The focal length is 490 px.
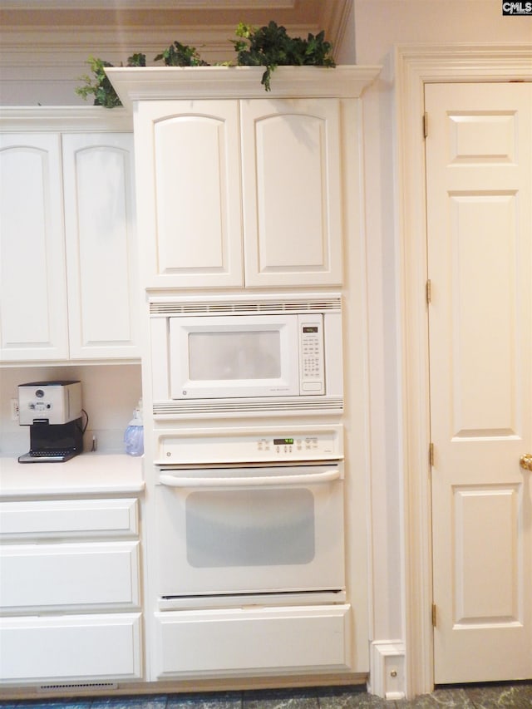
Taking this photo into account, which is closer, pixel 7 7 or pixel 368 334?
pixel 368 334

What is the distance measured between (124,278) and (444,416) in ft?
4.82

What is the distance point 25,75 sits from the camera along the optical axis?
8.17ft

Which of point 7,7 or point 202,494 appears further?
point 7,7

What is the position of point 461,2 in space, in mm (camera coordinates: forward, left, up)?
(1854, -747, 1344)

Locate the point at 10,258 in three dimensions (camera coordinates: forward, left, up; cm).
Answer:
(212, 111, 42)

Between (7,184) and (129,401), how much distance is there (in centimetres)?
114

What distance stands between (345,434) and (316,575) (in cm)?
56

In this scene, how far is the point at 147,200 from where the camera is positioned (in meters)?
1.85

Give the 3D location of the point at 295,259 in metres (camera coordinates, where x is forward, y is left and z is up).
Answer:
(1.87, -0.11, 0.36)

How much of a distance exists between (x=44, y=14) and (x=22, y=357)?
66.8 inches

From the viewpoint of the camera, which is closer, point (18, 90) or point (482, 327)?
point (482, 327)

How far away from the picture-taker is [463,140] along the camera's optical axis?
187cm

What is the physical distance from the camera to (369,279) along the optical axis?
192 centimetres

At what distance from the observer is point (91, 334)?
2148 mm

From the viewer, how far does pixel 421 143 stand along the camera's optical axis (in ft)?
6.12

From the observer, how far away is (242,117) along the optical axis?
183 cm

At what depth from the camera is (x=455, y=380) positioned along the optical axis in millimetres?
1915

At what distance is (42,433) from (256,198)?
4.85 feet

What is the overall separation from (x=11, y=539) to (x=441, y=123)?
232cm

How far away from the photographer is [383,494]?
1.94m
